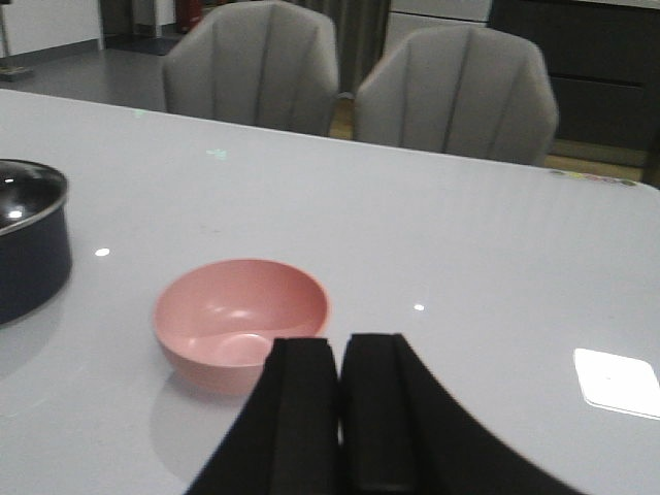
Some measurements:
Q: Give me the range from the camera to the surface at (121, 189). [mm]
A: 685 millimeters
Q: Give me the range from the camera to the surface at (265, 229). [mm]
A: 619 millimeters
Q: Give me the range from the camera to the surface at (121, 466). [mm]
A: 330 millimeters
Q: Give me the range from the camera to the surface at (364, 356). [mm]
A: 106 millimeters
